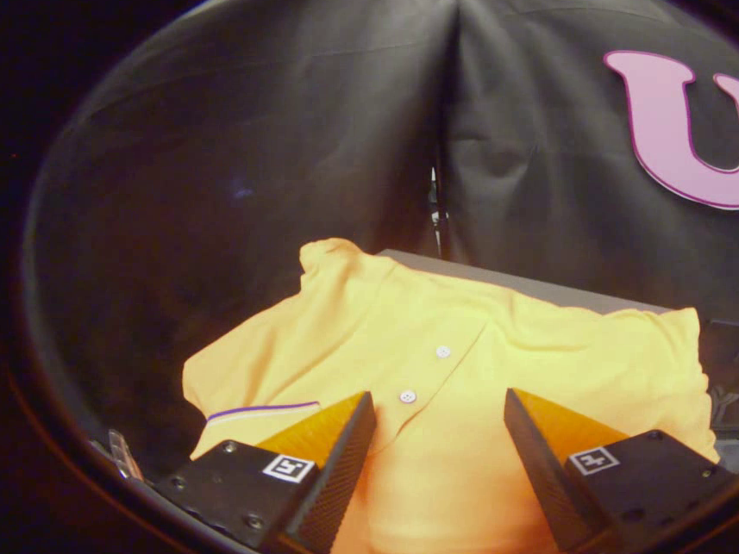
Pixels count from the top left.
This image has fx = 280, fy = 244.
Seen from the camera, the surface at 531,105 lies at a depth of 12.2 inches.
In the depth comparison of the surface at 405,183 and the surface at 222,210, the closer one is the surface at 222,210.
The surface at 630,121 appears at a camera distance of 7.7 inches.
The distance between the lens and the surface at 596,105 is 8.8 inches.
